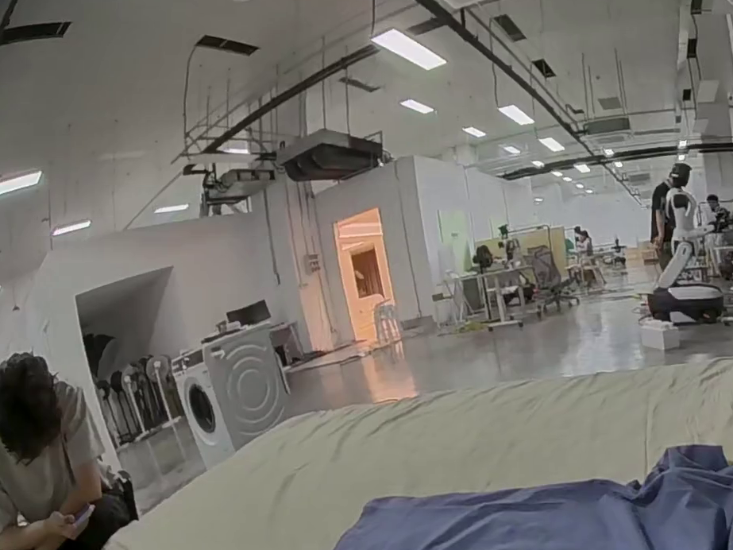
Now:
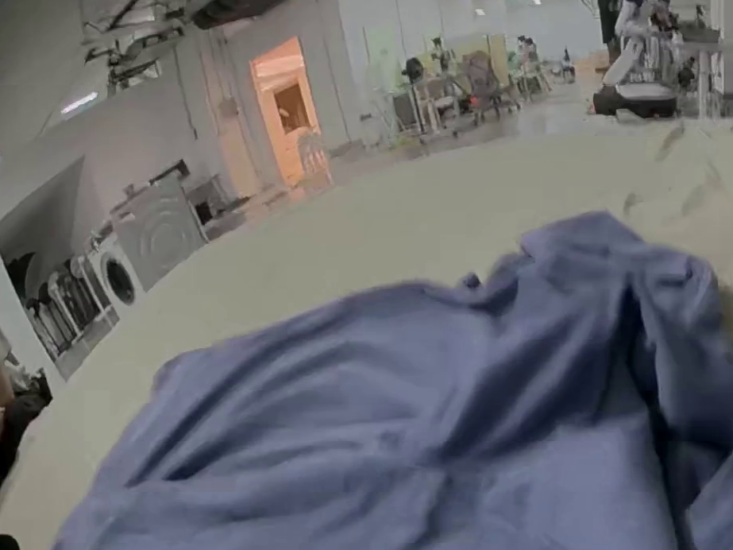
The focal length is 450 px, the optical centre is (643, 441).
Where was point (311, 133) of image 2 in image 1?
[386, 303]
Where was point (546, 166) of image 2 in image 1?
[640, 416]
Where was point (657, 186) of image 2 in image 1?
out of view
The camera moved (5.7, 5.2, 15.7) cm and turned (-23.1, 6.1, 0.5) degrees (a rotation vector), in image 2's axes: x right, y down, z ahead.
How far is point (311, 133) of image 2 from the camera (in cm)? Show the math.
In image 1: (386, 303)
Lens distortion: too large to triangulate
Estimated depth ≈ 431.0 cm
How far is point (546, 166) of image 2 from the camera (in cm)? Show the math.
In image 1: (640, 416)
Lens distortion: too large to triangulate
Estimated depth ≈ 62.5 cm
